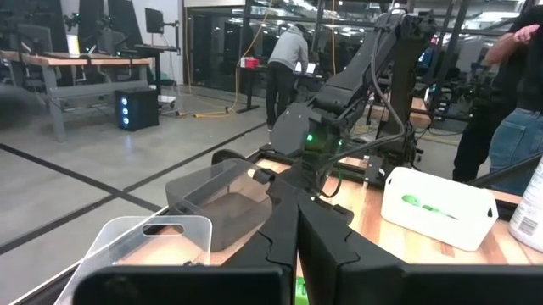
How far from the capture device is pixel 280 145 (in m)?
0.40

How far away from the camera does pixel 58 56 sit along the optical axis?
108.65 inches

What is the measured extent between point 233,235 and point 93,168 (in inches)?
93.60

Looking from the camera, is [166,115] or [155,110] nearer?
[155,110]

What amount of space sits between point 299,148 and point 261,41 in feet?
14.59

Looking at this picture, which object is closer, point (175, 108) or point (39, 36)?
point (39, 36)

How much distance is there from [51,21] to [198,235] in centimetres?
413.1

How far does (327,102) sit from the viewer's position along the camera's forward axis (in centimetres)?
43.9

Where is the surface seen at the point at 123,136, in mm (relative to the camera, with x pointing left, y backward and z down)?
(1676, -3053, -206)

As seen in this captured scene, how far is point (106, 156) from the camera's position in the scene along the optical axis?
8.413ft

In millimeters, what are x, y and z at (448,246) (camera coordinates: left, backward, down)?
(-334, -520, 176)

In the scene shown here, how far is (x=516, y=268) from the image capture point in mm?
35

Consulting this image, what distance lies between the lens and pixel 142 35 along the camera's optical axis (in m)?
3.69

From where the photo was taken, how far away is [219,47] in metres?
4.75

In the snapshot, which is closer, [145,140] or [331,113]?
[331,113]

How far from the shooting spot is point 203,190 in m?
0.55

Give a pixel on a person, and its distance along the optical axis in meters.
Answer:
(284, 68), 3.295 meters

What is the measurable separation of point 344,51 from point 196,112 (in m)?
2.36
